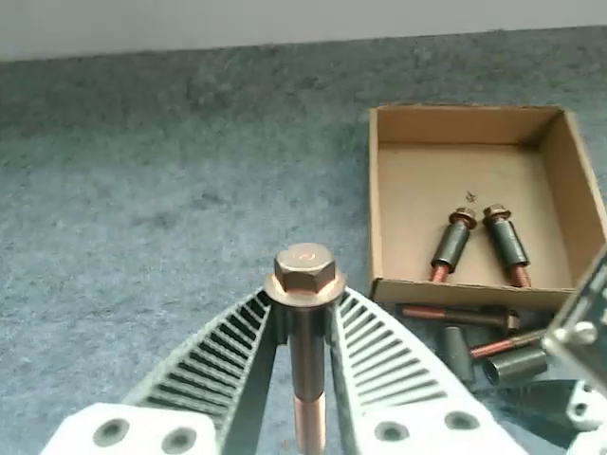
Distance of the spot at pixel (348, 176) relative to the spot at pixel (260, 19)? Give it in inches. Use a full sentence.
The distance separating the spot at pixel (260, 19) and the spot at pixel (348, 176) is roughly 8.1 inches.
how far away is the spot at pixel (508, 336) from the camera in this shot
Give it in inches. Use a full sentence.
As far as I can tell, the spot at pixel (508, 336) is 11.0 inches from the camera.
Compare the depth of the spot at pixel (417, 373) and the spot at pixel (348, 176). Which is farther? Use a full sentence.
Measured from the camera, the farther of the spot at pixel (417, 373) and the spot at pixel (348, 176) is the spot at pixel (348, 176).
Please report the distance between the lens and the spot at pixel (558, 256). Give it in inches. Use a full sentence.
From where the picture was taken, the spot at pixel (558, 256) is about 12.2 inches away.
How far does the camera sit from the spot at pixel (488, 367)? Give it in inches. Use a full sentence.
The spot at pixel (488, 367) appears at a camera distance of 10.5 inches.
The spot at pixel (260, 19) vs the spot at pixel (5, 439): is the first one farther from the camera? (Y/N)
Y
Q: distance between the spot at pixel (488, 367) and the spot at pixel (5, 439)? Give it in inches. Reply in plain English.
Straight-line distance, the spot at pixel (488, 367) to the spot at pixel (5, 439): 11.9 inches.
